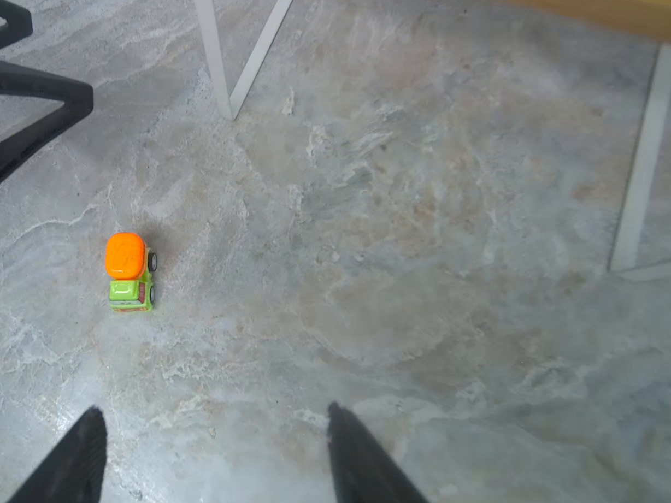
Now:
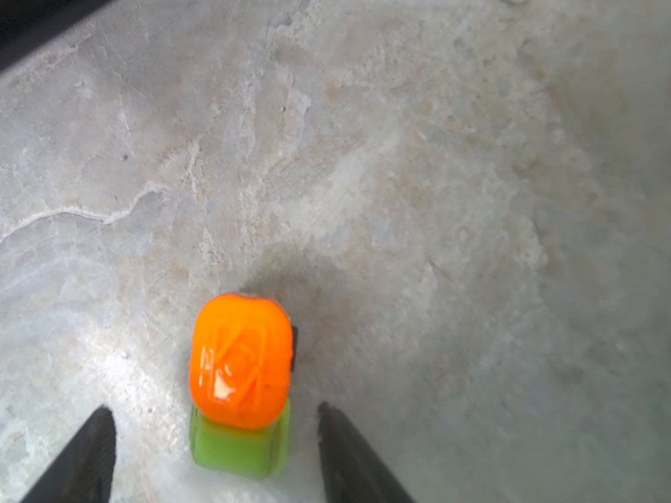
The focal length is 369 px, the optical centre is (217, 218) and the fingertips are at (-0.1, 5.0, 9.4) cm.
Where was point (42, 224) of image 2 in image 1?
[37, 229]
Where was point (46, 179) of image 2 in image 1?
[39, 209]
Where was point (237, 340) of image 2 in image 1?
[121, 245]
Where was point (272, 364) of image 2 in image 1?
[134, 251]
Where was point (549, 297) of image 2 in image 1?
[250, 228]
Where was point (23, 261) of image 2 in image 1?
[27, 248]
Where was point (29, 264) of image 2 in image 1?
[30, 249]
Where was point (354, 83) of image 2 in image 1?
[176, 154]
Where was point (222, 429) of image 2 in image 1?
[118, 280]
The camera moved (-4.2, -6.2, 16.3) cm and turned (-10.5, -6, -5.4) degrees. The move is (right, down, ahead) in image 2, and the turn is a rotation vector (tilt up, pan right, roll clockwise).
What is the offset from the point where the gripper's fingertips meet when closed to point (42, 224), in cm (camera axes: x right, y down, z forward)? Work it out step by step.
In image 1: (37, 229)
Lens distortion: small
Without the rotation = (37, 229) rotated by (10.5, 6, 5.4) degrees = (83, 147)
Disparity in y = 147 - 224 = -77 px
Pixels from centre = 147 - 218 = -71 px
Depth = (focal length * move down - pixels from centre * move ahead) / disparity = (369 * (-6.2) - (-71) * 16.3) / (-77) = (-2287.8 - (-1157.3)) / (-77) = -1130.5 / (-77) = 14.7 cm
Right of the camera = (x - centre x) * depth / focal length = (42 - 217) * 14.7 / 369 = -7.0 cm
Down from the camera = (y - centre y) * depth / focal length = (224 - 218) * 14.7 / 369 = 0.2 cm
Offset = (right, down, depth) - fingertips = (-7.0, 0.2, 14.7) - (-0.1, 5.0, 9.4) = (-6.9, -4.8, 5.3) cm
Between the fingers? no
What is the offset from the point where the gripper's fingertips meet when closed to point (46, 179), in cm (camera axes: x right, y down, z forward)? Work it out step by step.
In image 1: (39, 209)
Lens distortion: small
Without the rotation = (39, 209) rotated by (10.5, 6, 5.4) degrees = (86, 127)
Disparity in y = 127 - 179 = -52 px
Pixels from centre = 127 - 218 = -91 px
Depth = (focal length * move down - pixels from centre * move ahead) / disparity = (369 * (-6.2) - (-91) * 16.3) / (-52) = (-2287.8 - (-1483.3)) / (-52) = -804.5 / (-52) = 15.5 cm
Right of the camera: about -7.2 cm
Down from the camera: about -1.5 cm
Offset = (right, down, depth) - fingertips = (-7.2, -1.5, 15.5) - (-0.1, 5.0, 9.4) = (-7.1, -6.5, 6.1) cm
Between the fingers? no
